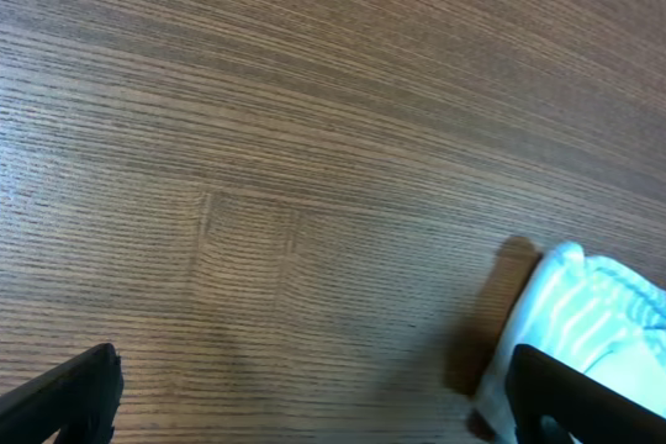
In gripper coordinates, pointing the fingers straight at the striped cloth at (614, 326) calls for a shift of 16.1 centimetres right and 7.1 centimetres down.
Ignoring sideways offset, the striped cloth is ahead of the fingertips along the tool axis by 9.7 centimetres.
